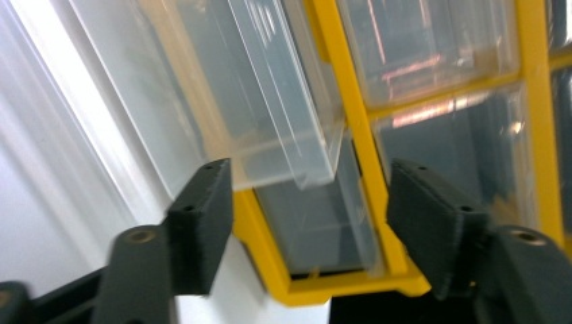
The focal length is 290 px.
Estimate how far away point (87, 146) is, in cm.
13.2
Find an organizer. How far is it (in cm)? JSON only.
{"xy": [205, 69], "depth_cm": 19.4}
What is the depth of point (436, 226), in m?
0.08
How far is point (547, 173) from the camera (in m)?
0.17
